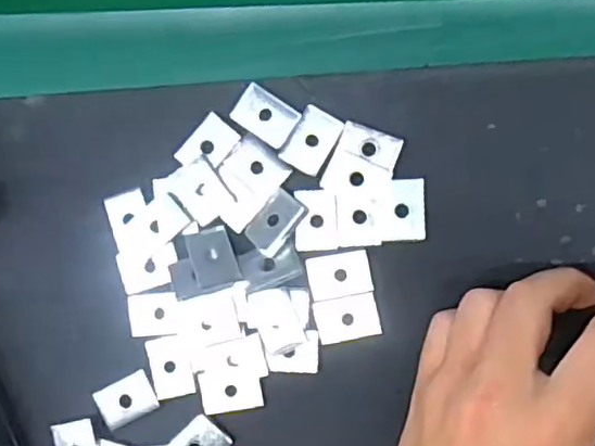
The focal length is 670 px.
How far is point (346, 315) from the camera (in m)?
0.302
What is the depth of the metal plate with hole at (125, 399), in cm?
31.5
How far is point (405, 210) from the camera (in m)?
0.301
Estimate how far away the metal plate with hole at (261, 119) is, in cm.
31.0
